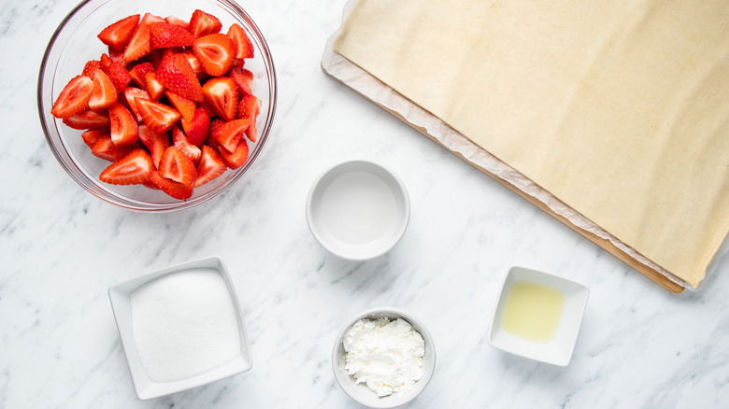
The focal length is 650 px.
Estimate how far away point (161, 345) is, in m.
0.46
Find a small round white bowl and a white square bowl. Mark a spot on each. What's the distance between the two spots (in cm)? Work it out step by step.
Small round white bowl: pixel (358, 209), depth ≈ 48.1 cm
White square bowl: pixel (131, 348), depth ≈ 45.3 cm
Difference in the image plane ≈ 18.7 cm
Depth difference = 48.1 - 45.3 = 2.8 cm
Distance = √(difference in the image plane² + depth difference²) = √(18.7² + 2.8²) = 18.9 cm
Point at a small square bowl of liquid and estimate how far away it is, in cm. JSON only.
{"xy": [538, 316], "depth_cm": 48.6}
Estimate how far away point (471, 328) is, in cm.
49.6
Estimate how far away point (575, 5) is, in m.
0.47
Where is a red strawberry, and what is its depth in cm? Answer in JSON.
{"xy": [129, 169], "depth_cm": 43.3}
